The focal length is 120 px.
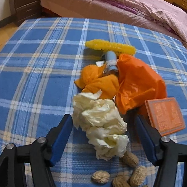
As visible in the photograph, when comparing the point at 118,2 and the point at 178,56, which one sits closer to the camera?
the point at 178,56

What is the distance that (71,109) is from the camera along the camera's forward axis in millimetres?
154

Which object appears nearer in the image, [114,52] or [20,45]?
[114,52]

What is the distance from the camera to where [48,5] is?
1.12 metres

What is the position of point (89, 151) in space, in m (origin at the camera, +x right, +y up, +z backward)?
(-0.006, -0.069, -0.127)

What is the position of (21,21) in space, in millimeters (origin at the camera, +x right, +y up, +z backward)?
(-1040, 955, -1194)

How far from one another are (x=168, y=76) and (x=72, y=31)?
0.24 meters

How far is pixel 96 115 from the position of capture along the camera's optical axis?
0.348ft

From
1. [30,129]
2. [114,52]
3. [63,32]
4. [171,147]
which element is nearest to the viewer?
[171,147]

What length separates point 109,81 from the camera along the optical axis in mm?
132

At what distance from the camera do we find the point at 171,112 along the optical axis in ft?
0.37

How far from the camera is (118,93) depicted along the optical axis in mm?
136

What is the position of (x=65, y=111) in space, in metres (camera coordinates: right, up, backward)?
(-0.036, -0.023, -0.151)

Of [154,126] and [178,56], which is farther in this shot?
[178,56]

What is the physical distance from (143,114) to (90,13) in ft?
3.44

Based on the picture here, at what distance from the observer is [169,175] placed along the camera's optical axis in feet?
0.14

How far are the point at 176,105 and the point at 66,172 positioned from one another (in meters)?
0.15

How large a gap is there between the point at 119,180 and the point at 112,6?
1.02 m

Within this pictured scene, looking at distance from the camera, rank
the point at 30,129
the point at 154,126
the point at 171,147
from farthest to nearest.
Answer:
1. the point at 30,129
2. the point at 154,126
3. the point at 171,147

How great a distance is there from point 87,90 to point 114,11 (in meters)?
0.88

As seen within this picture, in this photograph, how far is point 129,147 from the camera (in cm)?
13.3

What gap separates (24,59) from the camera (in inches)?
7.49

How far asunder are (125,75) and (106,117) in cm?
6.2
